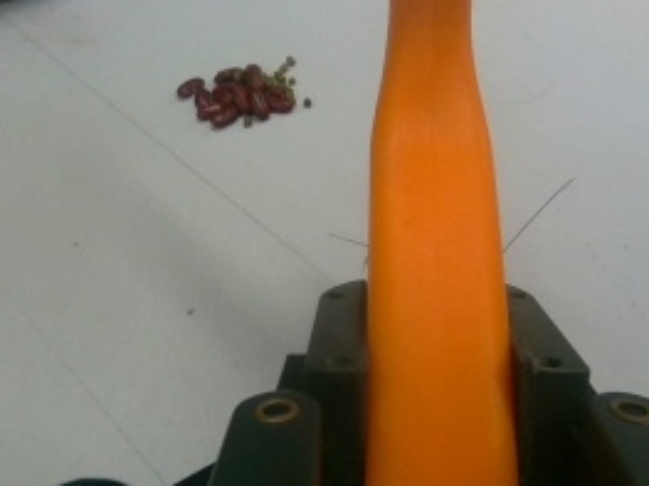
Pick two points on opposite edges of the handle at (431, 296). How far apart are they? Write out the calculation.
Actual size ≈ 2.2 cm
Endpoints: (368, 296), (504, 296)
Apparent size = 504 - 368 = 136 px
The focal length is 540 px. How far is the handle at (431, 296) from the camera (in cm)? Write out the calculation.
Distance from the camera = focal length × actual size / apparent size = 540 × 2.2 / 136 = 8.7 cm
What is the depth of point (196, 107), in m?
0.273
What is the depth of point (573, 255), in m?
0.224
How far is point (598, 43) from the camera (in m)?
0.309
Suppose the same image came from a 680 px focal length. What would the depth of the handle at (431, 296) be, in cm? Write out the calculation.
Distance from the camera = focal length × actual size / apparent size = 680 × 2.2 / 136 = 11.0 cm
